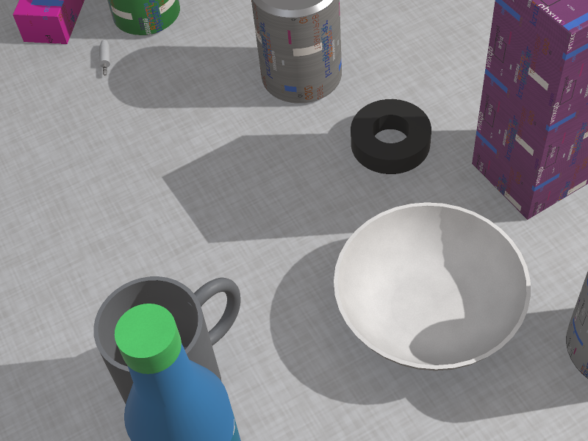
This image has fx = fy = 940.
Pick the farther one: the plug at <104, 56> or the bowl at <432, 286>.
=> plug
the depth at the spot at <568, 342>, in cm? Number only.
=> 68.1
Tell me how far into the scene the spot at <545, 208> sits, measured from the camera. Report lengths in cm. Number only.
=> 76.3
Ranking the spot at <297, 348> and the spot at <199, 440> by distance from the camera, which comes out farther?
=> spot at <297, 348>
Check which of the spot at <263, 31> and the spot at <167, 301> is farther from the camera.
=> spot at <263, 31>
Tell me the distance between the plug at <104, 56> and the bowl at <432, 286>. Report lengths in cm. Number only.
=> 38.7
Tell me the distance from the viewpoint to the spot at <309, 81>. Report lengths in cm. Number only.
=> 82.2
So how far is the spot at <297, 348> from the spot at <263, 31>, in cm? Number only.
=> 27.0
